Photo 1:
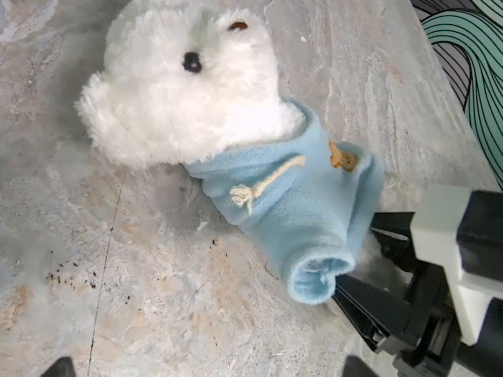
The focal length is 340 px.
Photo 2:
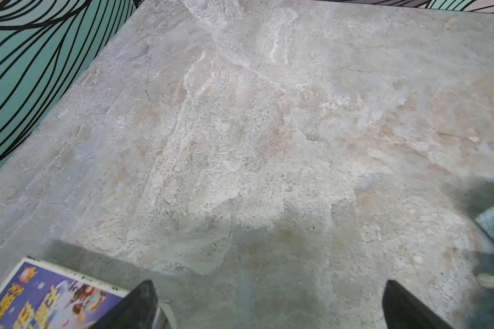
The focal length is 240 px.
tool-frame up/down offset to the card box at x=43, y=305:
Down 3.5 cm
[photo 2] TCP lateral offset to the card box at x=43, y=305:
Left 11.8 cm
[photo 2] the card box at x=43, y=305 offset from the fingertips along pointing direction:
1.8 cm
